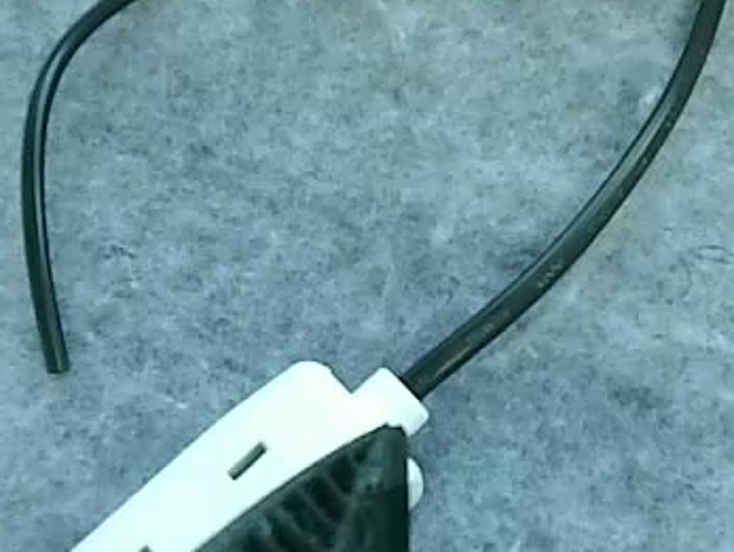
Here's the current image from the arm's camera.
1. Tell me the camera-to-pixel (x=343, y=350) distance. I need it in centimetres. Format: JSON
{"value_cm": 17.6}
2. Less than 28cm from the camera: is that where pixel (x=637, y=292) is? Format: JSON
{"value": true}
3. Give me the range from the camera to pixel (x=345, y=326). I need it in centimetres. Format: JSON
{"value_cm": 17.8}
